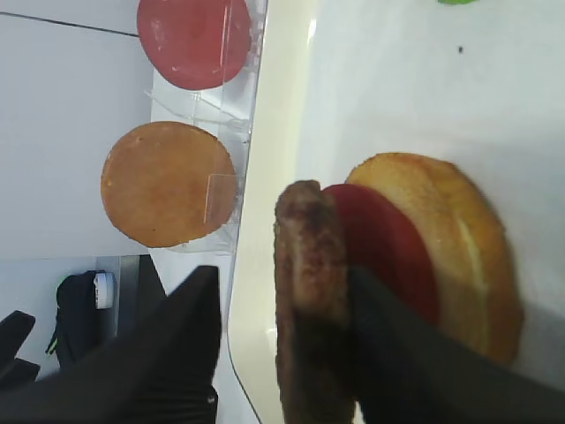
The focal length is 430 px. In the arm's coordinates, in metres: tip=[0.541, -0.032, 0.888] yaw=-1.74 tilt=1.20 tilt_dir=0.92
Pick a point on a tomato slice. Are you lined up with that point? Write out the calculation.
Tomato slice: pixel (379, 246)
Spot straight below the gripper: (389, 281)
Gap right in the picture ≈ -0.003 m
Gap up in the picture ≈ 0.011 m
Picture right, in the arm's axes = (cos(yaw), sin(yaw)) = (cos(-1.74), sin(-1.74)) = (-0.168, -0.986)
Picture up, in the arm's axes = (-sin(yaw), cos(yaw)) = (0.986, -0.168)
Move = gap right × picture right + gap up × picture up = -0.003 × (-0.168, -0.986) + 0.011 × (0.986, -0.168) = (0.011, 0.001) m
New position = tip + move = (0.541, -0.032) + (0.011, 0.001) = (0.552, -0.031) m
Distance to move = √(0.011² + 0.001²) = 0.011 m
Lined up (within 0.02 m)? 0.011 < 0.02, so yes
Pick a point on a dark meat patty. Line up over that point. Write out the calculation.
Dark meat patty: pixel (308, 292)
Spot straight below the gripper: (389, 281)
Gap right in the picture ≈ 0.016 m, ignoring height (the point only appears left of the landing spot because of the viewpoint)
Gap up in the picture ≈ 0.001 m
Picture right, in the arm's axes = (cos(yaw), sin(yaw)) = (cos(-1.74), sin(-1.74)) = (-0.168, -0.986)
Picture up, in the arm's axes = (-sin(yaw), cos(yaw)) = (0.986, -0.168)
Move = gap right × picture right + gap up × picture up = 0.016 × (-0.168, -0.986) + 0.001 × (0.986, -0.168) = (-0.002, -0.016) m
New position = tip + move = (0.541, -0.032) + (-0.002, -0.016) = (0.539, -0.048) m
Distance to move = √((-0.002)² + (-0.016)²) = 0.016 m
Lined up already (within 0.02 m)? 0.016 < 0.02, so yes
